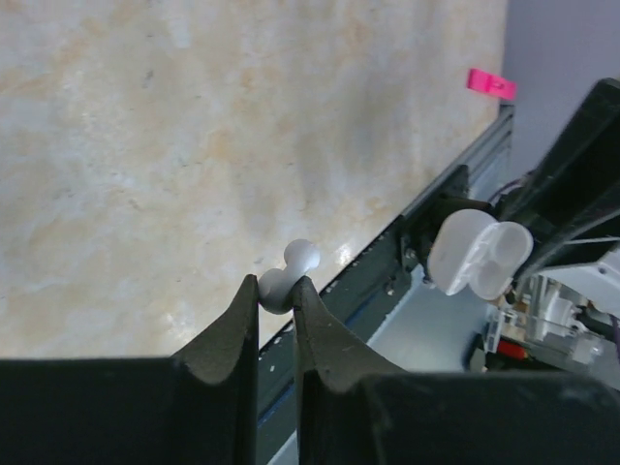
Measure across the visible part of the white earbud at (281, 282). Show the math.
Real span: about 2.7 cm
Edge pixels: (265, 308), (308, 241)
Span in the image = sqrt((308 - 265)^2 + (308 - 241)^2) = 80 px
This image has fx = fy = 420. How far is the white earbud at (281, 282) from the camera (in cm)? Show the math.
Distance = focal length * real span / span in the image = 420 * 2.7 / 80 = 14.2 cm
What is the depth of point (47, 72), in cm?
18.9
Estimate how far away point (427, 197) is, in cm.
52.9
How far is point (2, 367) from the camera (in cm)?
3.4
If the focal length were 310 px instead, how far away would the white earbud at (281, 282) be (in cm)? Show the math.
Distance = focal length * real span / span in the image = 310 * 2.7 / 80 = 10.5 cm
